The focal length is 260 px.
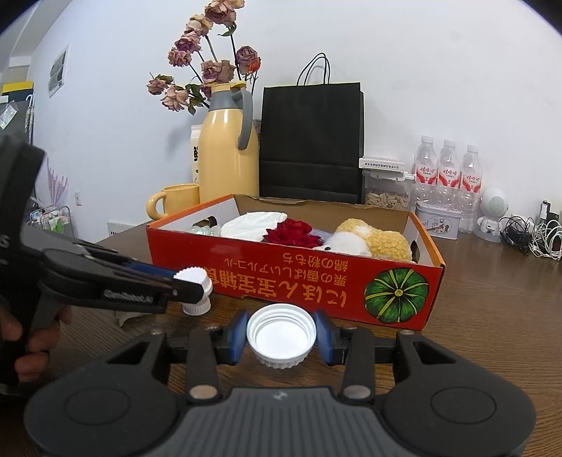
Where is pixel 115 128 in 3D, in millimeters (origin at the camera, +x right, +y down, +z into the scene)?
(-790, -593, 950)

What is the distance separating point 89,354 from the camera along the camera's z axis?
0.588 ft

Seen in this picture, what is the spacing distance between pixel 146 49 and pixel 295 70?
2.369 feet

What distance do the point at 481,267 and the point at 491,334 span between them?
0.211 meters

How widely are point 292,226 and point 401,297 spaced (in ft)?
0.457

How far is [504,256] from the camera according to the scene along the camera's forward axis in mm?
411

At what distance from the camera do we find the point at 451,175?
51.9 centimetres

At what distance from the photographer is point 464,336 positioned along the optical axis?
0.683 feet

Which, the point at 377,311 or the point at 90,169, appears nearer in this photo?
the point at 377,311

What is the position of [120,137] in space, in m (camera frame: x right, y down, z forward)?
(-0.745, -0.535, 0.952)

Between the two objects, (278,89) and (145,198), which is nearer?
(278,89)

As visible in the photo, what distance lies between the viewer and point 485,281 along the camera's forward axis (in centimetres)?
31.3

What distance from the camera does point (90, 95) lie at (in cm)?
94.7

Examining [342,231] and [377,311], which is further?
[342,231]

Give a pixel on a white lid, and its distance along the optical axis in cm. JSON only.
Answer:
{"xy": [281, 330], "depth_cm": 13.2}

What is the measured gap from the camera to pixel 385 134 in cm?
59.7

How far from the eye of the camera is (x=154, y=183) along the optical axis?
0.955 meters

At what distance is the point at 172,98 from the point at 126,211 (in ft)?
2.467
